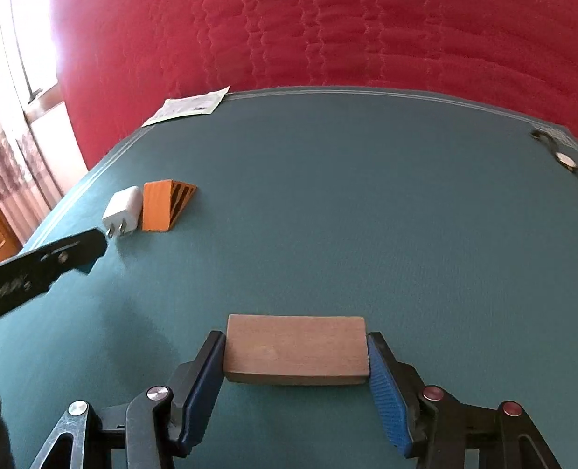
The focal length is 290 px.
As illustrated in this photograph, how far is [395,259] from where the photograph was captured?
166 mm

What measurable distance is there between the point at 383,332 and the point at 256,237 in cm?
10.3

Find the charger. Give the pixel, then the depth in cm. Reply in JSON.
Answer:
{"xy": [121, 210], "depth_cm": 20.8}

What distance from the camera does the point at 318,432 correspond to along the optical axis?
103 mm

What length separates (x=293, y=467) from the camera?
3.61 inches

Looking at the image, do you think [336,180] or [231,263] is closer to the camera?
[231,263]

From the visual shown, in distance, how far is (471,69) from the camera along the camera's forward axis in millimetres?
344

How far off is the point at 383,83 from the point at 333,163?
27.7cm

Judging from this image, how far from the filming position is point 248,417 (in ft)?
0.365

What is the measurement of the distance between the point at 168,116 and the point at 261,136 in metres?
0.227

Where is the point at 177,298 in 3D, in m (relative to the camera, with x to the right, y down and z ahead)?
(-0.069, 0.038, 0.166)

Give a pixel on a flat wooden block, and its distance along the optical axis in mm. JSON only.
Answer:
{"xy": [295, 349], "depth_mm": 109}

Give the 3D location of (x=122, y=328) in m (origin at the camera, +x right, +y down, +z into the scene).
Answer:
(-0.105, 0.056, 0.154)

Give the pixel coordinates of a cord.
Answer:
[573,165]

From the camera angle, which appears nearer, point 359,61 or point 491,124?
point 491,124

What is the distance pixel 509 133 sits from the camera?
0.927ft

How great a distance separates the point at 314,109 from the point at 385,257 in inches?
10.27

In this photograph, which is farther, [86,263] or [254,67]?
[254,67]

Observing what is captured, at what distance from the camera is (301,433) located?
103 mm

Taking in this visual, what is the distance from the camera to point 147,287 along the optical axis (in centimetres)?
17.5
